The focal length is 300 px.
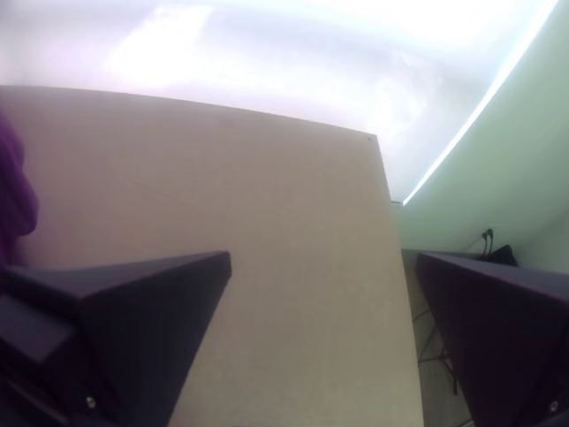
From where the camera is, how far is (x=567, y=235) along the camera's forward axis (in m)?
1.020

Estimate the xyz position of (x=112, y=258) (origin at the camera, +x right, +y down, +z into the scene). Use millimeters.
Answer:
(-241, 67, 373)

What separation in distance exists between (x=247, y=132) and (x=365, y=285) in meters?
0.336

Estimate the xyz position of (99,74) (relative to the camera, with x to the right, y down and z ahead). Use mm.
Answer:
(-501, -339, 627)

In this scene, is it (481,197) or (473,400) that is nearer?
(473,400)

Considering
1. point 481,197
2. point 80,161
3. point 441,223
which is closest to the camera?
point 80,161

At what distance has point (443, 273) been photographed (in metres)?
0.083

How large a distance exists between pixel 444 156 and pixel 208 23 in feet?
2.452

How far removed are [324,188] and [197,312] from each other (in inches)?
17.19

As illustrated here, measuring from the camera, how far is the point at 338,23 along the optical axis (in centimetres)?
52.3

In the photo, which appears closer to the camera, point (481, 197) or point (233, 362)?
point (233, 362)

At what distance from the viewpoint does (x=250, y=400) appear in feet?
1.039

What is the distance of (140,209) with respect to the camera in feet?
1.381

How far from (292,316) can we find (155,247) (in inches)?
8.12

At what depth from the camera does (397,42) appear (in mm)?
542

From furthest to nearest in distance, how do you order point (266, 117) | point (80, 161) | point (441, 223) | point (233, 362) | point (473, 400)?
point (441, 223)
point (266, 117)
point (80, 161)
point (233, 362)
point (473, 400)

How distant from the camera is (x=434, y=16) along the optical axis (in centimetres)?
47.3

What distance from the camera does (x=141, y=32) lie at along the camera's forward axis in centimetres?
54.4

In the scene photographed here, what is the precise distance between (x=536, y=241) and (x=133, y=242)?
1798mm

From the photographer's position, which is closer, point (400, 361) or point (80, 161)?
point (400, 361)

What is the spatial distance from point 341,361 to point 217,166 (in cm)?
34.9

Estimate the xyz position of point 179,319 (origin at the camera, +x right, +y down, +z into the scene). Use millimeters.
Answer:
(-29, 29, 77)

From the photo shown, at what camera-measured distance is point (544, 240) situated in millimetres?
1182
